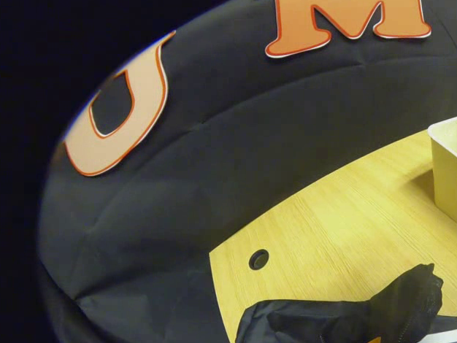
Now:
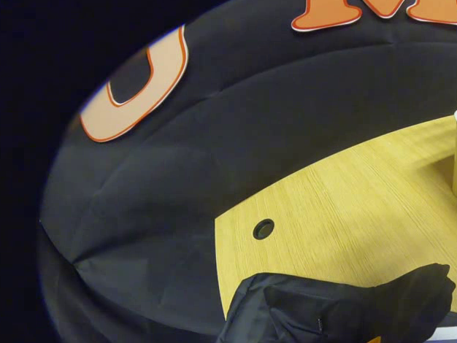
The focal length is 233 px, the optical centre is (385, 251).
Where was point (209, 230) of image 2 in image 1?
[205, 264]
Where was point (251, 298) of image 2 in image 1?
[256, 325]
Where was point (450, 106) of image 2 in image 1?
[423, 121]
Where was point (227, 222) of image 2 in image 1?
[222, 255]
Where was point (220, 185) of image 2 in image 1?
[211, 218]
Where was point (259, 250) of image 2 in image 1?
[257, 280]
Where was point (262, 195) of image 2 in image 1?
[253, 227]
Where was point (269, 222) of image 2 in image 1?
[263, 252]
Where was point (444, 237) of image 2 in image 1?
[433, 248]
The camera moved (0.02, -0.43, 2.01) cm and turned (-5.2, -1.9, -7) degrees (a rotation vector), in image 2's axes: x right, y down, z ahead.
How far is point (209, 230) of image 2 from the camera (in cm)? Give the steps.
Match in image 1: (205, 264)
Lens distortion: too large to triangulate
Depth ≈ 52.3 cm
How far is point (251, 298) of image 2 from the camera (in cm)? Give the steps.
Match in image 1: (256, 325)
Lens distortion: too large to triangulate
Depth ≈ 31.5 cm
